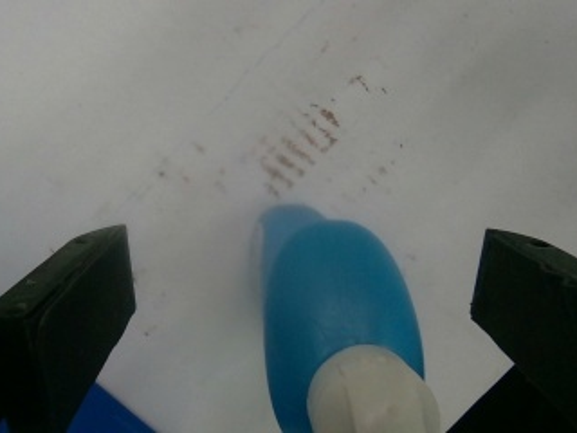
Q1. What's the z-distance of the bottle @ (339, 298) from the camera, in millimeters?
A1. Close to 120 mm.

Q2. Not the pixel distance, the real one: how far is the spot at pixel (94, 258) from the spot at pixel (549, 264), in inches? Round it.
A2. It's about 4 in.

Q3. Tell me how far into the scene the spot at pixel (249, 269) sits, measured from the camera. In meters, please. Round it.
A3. Roughly 0.28 m.

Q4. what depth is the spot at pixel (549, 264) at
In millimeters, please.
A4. Estimated at 80 mm.

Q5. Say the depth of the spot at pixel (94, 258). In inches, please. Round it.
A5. I'd say 3 in.

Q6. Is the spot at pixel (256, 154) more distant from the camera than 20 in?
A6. No.

